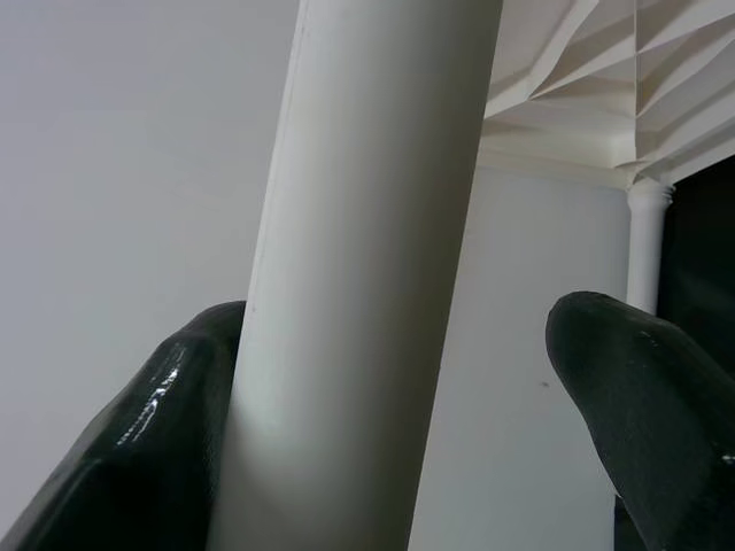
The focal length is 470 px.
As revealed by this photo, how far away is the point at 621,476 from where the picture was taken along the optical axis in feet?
0.250

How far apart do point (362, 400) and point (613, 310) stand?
1.93 inches

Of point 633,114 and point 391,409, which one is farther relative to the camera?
point 633,114

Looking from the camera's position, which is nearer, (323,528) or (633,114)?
(323,528)

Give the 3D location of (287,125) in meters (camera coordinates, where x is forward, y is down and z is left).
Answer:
(0.069, -0.022, 0.013)

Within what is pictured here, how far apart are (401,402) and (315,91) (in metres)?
0.046

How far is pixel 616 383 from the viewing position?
3.03 inches

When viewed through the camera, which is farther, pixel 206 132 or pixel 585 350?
pixel 206 132

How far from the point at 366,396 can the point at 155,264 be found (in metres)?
0.430

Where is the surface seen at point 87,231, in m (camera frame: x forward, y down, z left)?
(0.441, -0.041, 0.269)

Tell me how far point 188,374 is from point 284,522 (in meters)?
0.024

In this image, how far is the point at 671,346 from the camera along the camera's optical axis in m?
0.069

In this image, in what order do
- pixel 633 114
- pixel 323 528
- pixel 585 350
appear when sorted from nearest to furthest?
1. pixel 323 528
2. pixel 585 350
3. pixel 633 114

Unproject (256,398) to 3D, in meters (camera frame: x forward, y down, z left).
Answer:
(0.066, 0.018, 0.016)

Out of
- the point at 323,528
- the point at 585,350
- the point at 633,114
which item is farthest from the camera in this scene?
the point at 633,114

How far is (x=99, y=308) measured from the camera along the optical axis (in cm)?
43.3

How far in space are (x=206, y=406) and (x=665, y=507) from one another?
0.218 feet

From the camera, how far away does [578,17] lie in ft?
1.018

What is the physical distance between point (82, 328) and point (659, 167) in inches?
23.99

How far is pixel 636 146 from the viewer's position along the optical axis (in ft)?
1.595

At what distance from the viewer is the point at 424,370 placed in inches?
2.74

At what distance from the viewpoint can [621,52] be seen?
326 mm

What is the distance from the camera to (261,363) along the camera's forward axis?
6.7 cm
